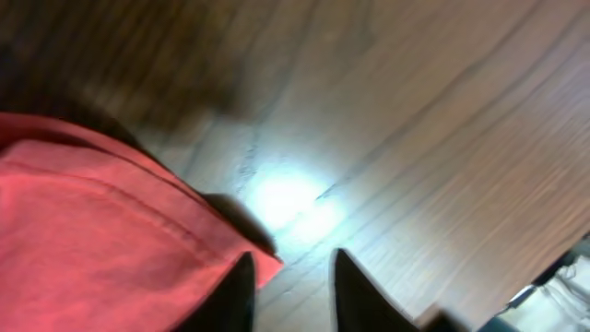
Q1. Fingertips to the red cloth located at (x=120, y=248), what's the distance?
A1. 0.079 m

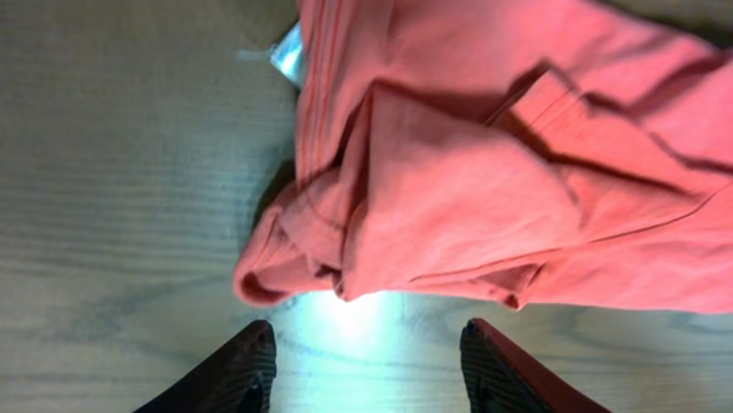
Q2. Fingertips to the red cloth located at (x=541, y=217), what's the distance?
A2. 0.120 m

